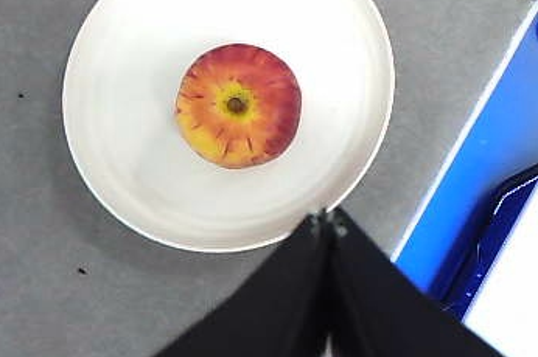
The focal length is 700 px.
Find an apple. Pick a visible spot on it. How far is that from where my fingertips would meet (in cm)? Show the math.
Where the fingertips would meet: at (332, 258), depth ≈ 12.3 cm
Apple: at (238, 107), depth ≈ 41.1 cm
Ahead = object depth - fingertip depth = 41.1 - 12.3 = 28.8 cm
Right of the fingertips ≈ -5.3 cm
Down from the fingertips ≈ -1.9 cm
Distance = √(ahead² + right² + down²) = √(28.8² + (-5.3)² + (-1.9)²) = 29.3 cm
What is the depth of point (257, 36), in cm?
45.4
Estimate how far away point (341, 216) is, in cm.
12.8
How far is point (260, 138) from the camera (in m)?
0.410
